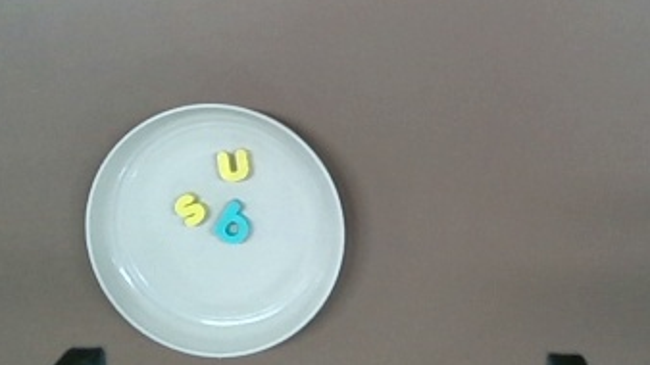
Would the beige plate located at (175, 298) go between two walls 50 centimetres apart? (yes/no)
yes

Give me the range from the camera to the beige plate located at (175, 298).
59.2 centimetres

